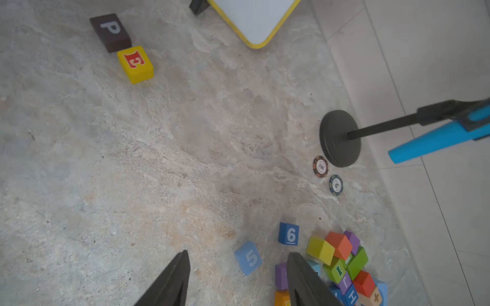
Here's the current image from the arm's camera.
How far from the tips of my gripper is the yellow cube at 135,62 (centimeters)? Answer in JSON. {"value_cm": 23.9}
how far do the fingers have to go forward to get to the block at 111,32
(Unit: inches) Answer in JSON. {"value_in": 7.4}
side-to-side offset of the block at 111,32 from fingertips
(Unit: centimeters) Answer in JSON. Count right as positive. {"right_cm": -15.5}
